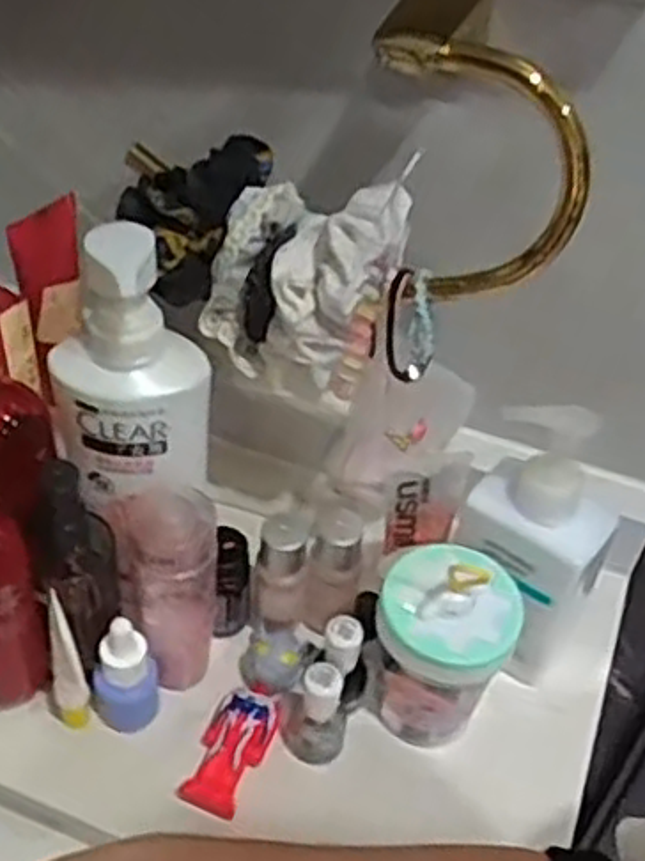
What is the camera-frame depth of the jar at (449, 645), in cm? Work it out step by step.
Opposite edges: (443, 543), (443, 745)
Real size across the view ≈ 10.3 cm
Size in pixels = 745 - 543 = 202 px
Focal length ≈ 1030 px
Distance from the camera = focal length × real size / size in pixels = 1030 × 10.3 / 202 = 52.5 cm
